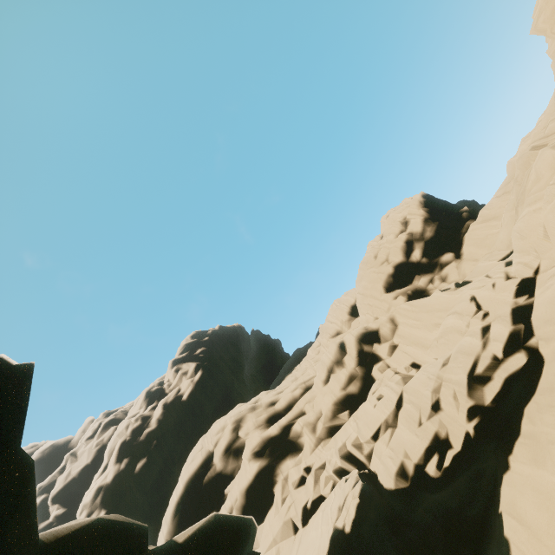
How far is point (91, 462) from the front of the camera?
53094 mm

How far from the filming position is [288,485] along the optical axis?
20.3m

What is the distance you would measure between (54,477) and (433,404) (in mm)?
76790

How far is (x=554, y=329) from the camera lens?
33.6 ft

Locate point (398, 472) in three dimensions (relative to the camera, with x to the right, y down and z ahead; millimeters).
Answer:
(5735, 9230, 13156)

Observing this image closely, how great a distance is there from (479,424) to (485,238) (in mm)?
15675

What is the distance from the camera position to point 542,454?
952 centimetres

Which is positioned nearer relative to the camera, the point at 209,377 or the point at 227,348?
the point at 209,377

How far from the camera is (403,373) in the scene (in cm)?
1825

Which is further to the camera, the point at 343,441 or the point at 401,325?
the point at 401,325

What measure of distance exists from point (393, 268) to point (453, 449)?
16380 mm

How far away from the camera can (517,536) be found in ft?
31.9

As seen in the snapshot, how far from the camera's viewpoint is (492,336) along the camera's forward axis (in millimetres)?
12164

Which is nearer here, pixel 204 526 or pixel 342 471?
pixel 204 526

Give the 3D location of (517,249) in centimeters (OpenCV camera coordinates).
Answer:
(1129, -133, 1307)

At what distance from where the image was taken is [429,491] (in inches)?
512

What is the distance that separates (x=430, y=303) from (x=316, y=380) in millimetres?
11507

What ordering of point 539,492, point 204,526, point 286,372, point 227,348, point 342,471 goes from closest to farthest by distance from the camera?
point 204,526 < point 539,492 < point 342,471 < point 286,372 < point 227,348

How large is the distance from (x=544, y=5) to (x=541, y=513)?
26636 mm

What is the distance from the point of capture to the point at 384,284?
25469mm

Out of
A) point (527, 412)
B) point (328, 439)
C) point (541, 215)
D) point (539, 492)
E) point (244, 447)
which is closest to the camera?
point (539, 492)

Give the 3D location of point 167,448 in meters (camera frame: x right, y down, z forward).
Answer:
(-16.06, 25.07, 40.62)

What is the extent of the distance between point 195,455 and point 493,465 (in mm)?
25074
